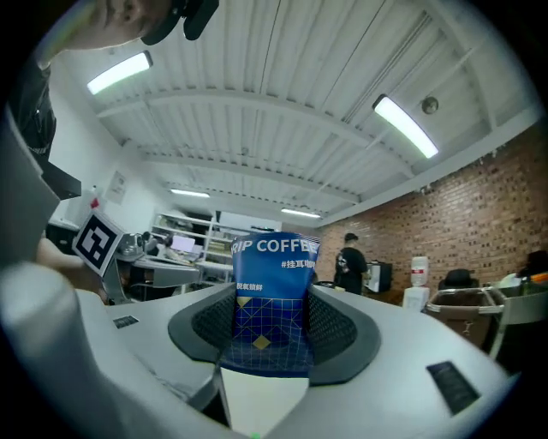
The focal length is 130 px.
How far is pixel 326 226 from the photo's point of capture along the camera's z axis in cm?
612.2

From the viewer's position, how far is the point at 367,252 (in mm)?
3448

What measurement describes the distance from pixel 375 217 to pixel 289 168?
10.120ft

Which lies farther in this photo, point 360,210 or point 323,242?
point 323,242

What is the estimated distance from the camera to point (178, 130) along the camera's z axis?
91.10 inches

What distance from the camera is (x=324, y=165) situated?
3.08m

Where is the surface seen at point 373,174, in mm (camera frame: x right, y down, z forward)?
(2968, -1288, 2915)

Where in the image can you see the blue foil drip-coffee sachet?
(271,291)

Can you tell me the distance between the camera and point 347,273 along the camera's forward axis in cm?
228.0

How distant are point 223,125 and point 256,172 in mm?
1597

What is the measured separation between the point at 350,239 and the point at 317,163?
203.7 centimetres

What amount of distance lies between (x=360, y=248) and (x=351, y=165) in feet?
8.91

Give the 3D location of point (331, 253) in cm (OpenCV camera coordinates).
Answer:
(285.5, 148.8, 533.7)

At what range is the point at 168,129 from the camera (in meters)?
2.22

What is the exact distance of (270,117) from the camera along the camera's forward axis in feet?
6.64

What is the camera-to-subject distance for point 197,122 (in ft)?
7.03

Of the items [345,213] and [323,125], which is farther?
[345,213]

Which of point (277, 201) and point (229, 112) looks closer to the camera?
point (229, 112)
